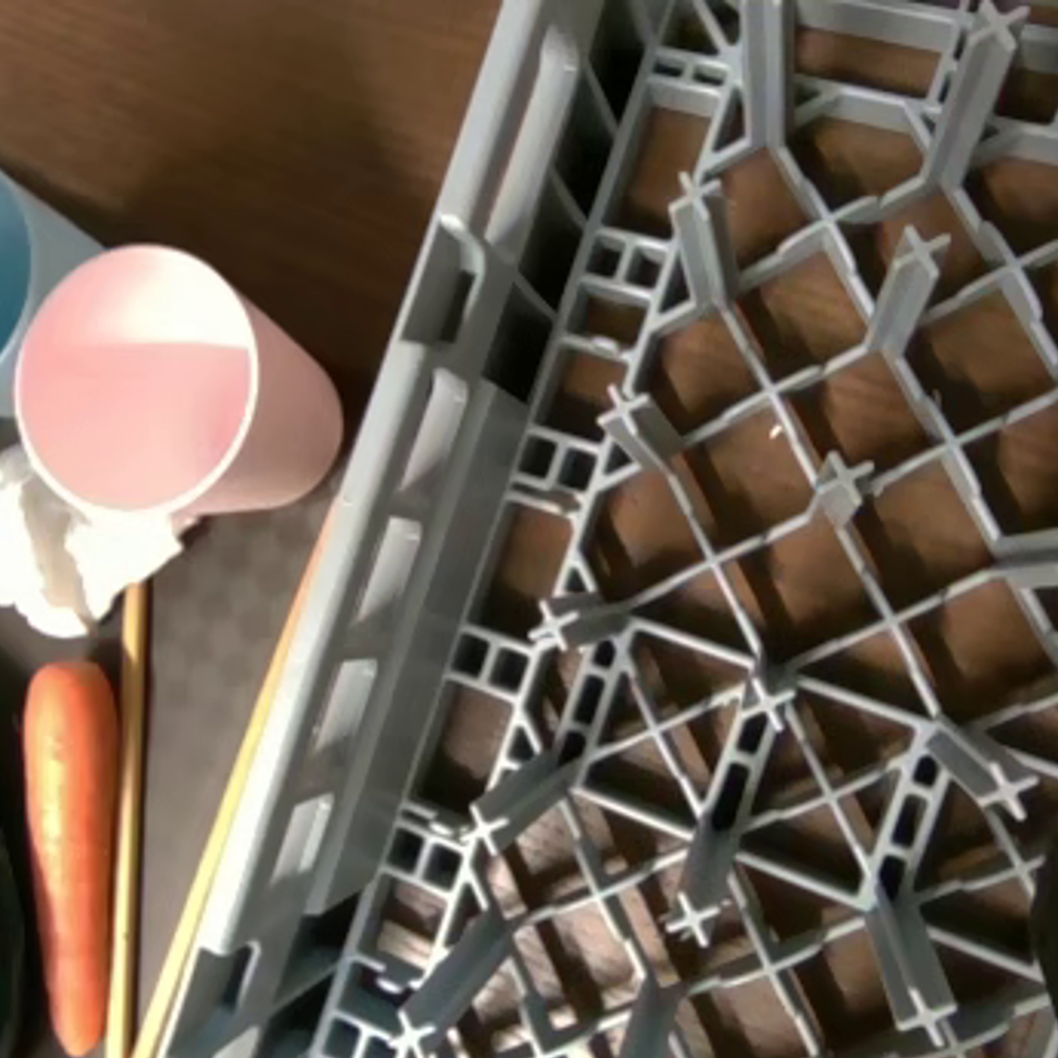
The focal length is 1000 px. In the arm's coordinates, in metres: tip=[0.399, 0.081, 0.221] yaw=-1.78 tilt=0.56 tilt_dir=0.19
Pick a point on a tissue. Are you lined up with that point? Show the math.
Tissue: pixel (44, 562)
Spot straight below the gripper: (699, 717)
Error right in the image ≈ -0.224 m
Error up in the image ≈ 0.048 m
Image right, in the arm's axes = (cos(yaw), sin(yaw)) = (cos(-1.78), sin(-1.78)) = (-0.208, -0.978)
Image up, in the arm's axes = (-sin(yaw), cos(yaw)) = (0.978, -0.208)
Move = error right · image right + error up · image up = -0.224 · (-0.208, -0.978) + 0.048 · (0.978, -0.208) = (0.094, 0.209) m
Target = tip + move = (0.399, 0.081) + (0.094, 0.209) = (0.493, 0.290) m
Length of the move = √(0.094² + 0.209²) = 0.229 m
Lined up (within 0.02 m)? 0.229 ≥ 0.02, so no
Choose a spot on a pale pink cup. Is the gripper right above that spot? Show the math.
Pale pink cup: pixel (176, 400)
Spot straight below the gripper: (699, 717)
Error right in the image ≈ -0.162 m
Error up in the image ≈ 0.098 m
Image right, in the arm's axes = (cos(yaw), sin(yaw)) = (cos(-1.78), sin(-1.78)) = (-0.208, -0.978)
Image up, in the arm's axes = (-sin(yaw), cos(yaw)) = (0.978, -0.208)
Move = error right · image right + error up · image up = -0.162 · (-0.208, -0.978) + 0.098 · (0.978, -0.208) = (0.130, 0.138) m
Target = tip + move = (0.399, 0.081) + (0.130, 0.138) = (0.529, 0.219) m
Length of the move = √(0.130² + 0.138²) = 0.190 m
Lined up (within 0.02 m)? 0.190 ≥ 0.02, so no
